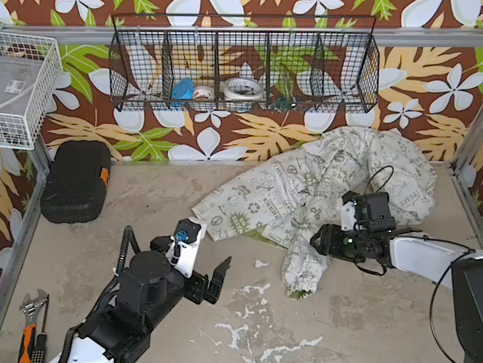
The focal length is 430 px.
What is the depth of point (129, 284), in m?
0.580
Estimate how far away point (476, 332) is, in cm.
52.9
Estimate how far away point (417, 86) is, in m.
1.076
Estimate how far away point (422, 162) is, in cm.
118.5
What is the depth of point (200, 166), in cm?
124.4
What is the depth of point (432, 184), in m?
1.158
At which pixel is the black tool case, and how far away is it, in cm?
(78, 177), 114.4 cm
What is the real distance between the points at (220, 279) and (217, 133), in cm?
58.0
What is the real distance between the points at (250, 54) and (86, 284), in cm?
64.1
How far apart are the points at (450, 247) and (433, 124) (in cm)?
65.4
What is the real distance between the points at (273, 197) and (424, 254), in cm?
48.0
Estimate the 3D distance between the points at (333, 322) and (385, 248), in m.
0.267
